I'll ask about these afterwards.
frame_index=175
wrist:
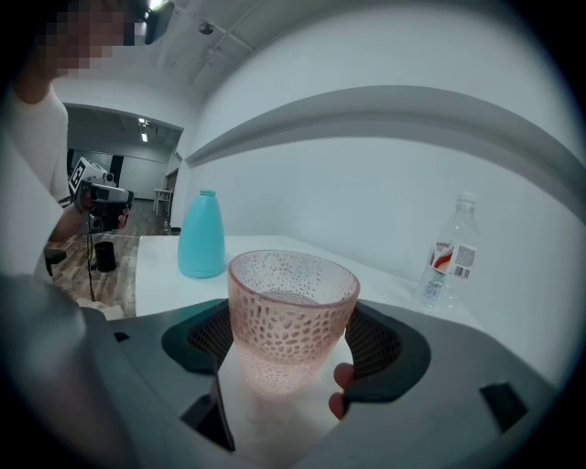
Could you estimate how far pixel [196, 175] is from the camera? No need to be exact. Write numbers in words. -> One thousand nine hundred thirty-seven millimetres
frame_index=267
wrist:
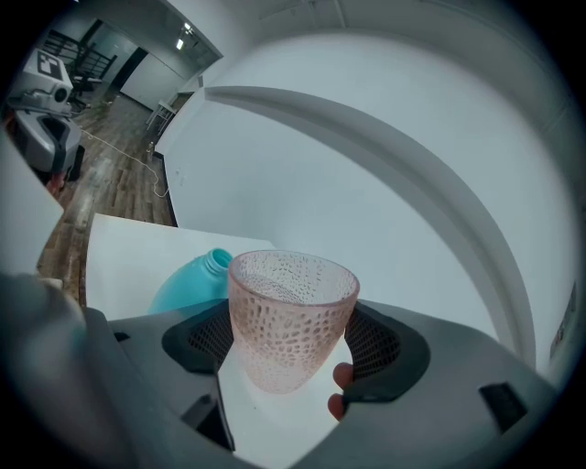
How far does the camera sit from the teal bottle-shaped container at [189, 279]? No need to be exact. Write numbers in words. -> Ninety-nine millimetres
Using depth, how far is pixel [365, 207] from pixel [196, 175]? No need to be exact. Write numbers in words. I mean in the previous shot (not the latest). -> Two thousand four hundred ninety-two millimetres
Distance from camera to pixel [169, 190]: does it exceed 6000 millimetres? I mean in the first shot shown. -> No
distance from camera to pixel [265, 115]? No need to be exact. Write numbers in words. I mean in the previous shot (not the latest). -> Seven hundred fifty-three millimetres
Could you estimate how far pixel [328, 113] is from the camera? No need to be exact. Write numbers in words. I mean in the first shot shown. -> Six hundred twelve millimetres
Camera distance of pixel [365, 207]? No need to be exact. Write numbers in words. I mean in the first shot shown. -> Five hundred forty-two millimetres
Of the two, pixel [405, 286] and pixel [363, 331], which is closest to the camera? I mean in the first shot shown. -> Pixel [363, 331]
